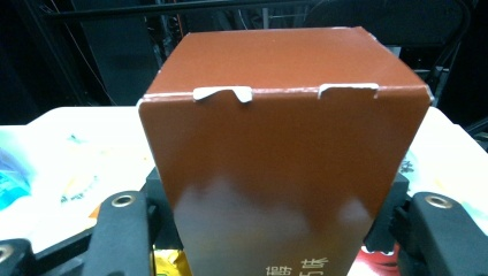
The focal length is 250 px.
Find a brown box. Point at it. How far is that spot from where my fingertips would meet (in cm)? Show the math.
Where the fingertips would meet: at (263, 152), depth ~ 11.2 cm
Brown box: at (282, 173), depth ~ 6.0 cm
Forward = object depth - fingertip depth = 6.0 - 11.2 = -5.2 cm
Right of the fingertips ~ 0.0 cm
Down from the fingertips ~ 0.2 cm
Straight-line distance = sqrt(forward**2 + right**2 + down**2) = sqrt((-5.2)**2 + 0.0**2 + 0.2**2) = 5.2 cm
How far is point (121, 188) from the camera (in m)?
0.21
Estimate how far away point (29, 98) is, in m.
1.26
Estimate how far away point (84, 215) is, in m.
0.20
